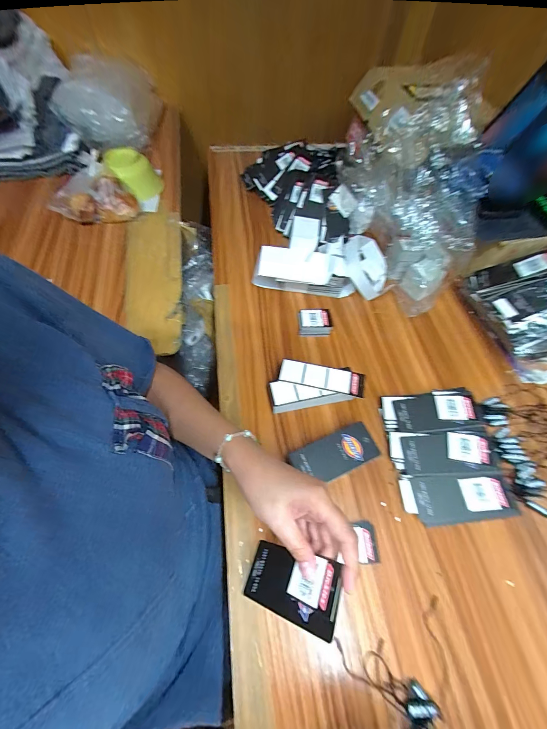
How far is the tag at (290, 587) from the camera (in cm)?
25.5
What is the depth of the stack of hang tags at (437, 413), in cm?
39.8
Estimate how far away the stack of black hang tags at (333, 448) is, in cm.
36.8
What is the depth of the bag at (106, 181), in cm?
61.0
